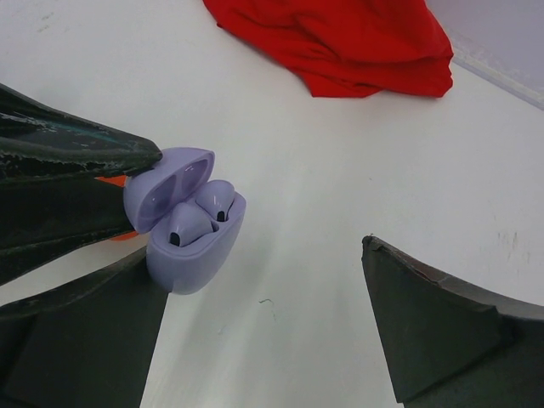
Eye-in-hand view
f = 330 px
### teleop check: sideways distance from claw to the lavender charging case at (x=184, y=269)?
Left by 2.7 centimeters

